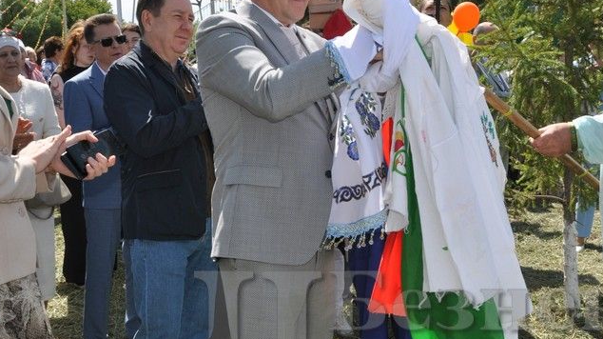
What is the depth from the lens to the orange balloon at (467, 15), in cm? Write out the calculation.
Opposite edges: (465, 1), (465, 32)
True size parallel to the image plane: about 12.2 cm
Size in pixels = 32 - 1 = 31 px
Focal length: about 820 px
Depth = focal length * true size / size in pixels = 820 * 12.2 / 31 = 322.7 cm
